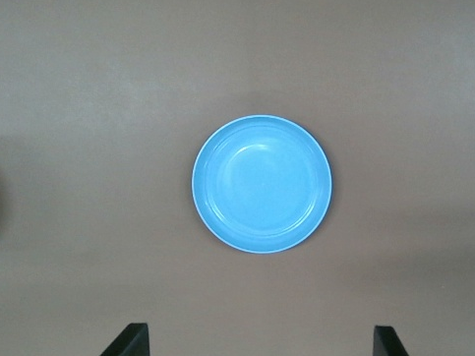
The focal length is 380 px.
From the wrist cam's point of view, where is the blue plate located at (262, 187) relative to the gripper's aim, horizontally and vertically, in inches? Shift 1.0 inches to the left and 0.9 inches up.
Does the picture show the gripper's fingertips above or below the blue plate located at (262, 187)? The gripper's fingertips appear below the blue plate located at (262, 187) in the picture.
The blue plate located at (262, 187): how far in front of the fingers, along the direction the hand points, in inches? Estimated 15.8 inches.
